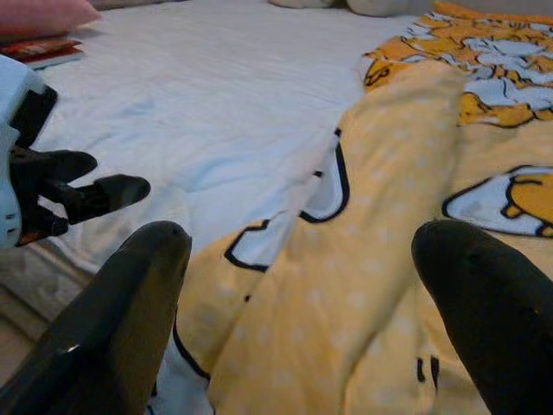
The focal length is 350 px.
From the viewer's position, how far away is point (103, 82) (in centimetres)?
55.7

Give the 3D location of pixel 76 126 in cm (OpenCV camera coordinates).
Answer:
(-25.7, -10.0, 44.6)

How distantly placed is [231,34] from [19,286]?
682 mm

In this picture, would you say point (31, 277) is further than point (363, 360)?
Yes

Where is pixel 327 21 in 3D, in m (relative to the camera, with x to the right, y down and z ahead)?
(0.138, -0.513, 0.976)

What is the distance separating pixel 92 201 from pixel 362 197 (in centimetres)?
19.4

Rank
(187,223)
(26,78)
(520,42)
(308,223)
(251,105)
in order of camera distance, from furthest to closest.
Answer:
(520,42) → (251,105) → (187,223) → (308,223) → (26,78)

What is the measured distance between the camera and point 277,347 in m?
0.220

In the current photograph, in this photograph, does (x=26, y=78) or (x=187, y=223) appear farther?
(x=187, y=223)

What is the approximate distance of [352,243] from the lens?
0.798 ft

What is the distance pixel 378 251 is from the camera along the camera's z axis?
240 mm

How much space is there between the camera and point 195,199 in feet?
1.159

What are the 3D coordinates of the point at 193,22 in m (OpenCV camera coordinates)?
(-0.220, -0.477, 0.915)

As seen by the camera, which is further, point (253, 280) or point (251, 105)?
point (251, 105)

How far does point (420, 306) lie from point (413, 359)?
3.6 cm

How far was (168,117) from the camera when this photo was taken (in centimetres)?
47.4

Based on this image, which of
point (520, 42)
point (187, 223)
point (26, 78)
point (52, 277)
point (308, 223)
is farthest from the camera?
point (520, 42)

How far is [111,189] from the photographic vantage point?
0.835 feet

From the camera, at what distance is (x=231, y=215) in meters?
0.330

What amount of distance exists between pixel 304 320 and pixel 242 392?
0.206ft

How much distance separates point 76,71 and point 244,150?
1.276ft

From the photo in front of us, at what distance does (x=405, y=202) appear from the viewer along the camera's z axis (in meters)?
0.265

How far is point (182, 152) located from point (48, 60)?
1.360 feet
